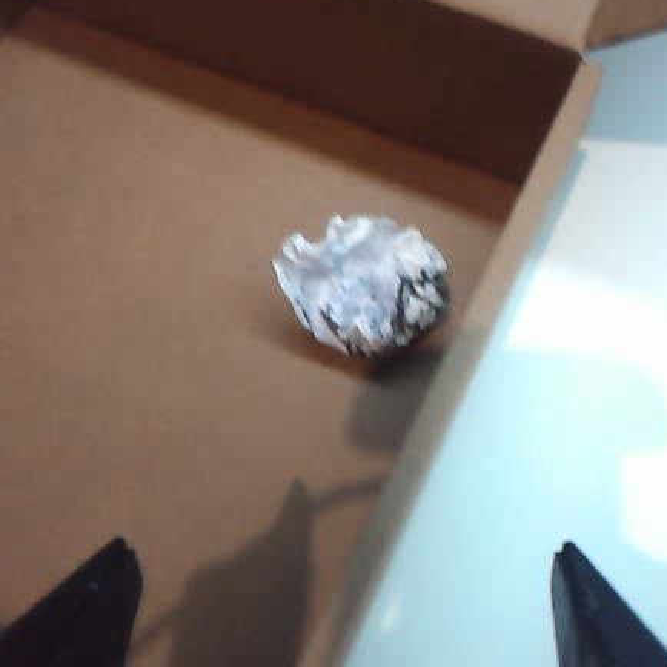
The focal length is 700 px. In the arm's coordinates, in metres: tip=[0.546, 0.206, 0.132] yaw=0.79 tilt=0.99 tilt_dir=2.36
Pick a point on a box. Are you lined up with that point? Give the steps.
Box: at (148, 105)
Spot straight below the gripper: (363, 580)
Gap right in the picture: about -0.083 m
Gap up in the picture: about 0.146 m
Picture right, in the arm's axes = (cos(yaw), sin(yaw)) = (cos(0.79), sin(0.79)) = (0.704, 0.710)
Picture up, in the arm's axes = (-sin(yaw), cos(yaw)) = (-0.710, 0.704)
Move = gap right * picture right + gap up * picture up = -0.083 * (0.704, 0.710) + 0.146 * (-0.710, 0.704) = (-0.162, 0.044) m
Goal = tip + move = (0.546, 0.206) + (-0.162, 0.044) = (0.384, 0.250) m
Length of the move = sqrt((-0.162)^2 + 0.044^2) = 0.168 m
Lined up (within 0.02 m)? 0.168 >= 0.02, so no
